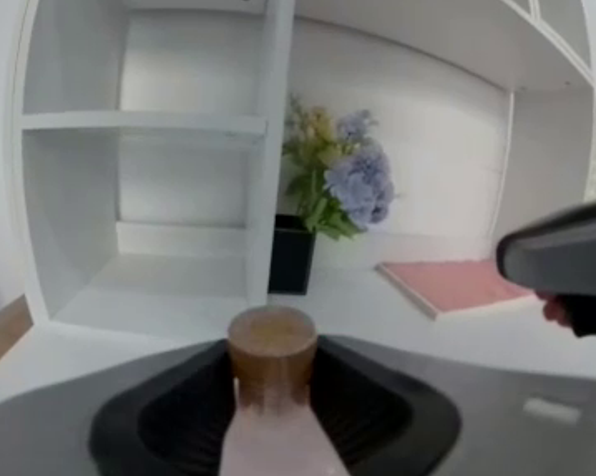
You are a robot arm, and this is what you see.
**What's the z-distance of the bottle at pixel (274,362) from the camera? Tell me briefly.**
Around 3.5 inches.

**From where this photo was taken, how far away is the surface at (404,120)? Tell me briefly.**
20.7 inches from the camera.

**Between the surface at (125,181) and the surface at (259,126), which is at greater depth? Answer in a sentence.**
The surface at (125,181) sits farther back.

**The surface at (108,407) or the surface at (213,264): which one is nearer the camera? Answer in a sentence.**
The surface at (108,407) is nearer the lens.

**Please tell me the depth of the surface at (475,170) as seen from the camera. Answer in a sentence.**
I'd say 24.5 inches.

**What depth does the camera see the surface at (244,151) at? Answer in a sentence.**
That's 17.8 inches.

